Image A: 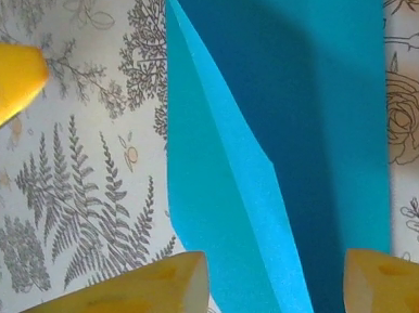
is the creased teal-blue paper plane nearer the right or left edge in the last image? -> Right
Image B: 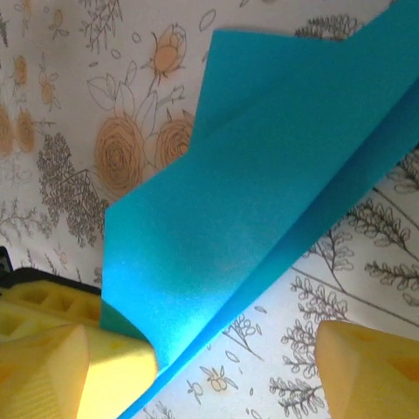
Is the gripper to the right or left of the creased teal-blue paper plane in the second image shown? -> Left
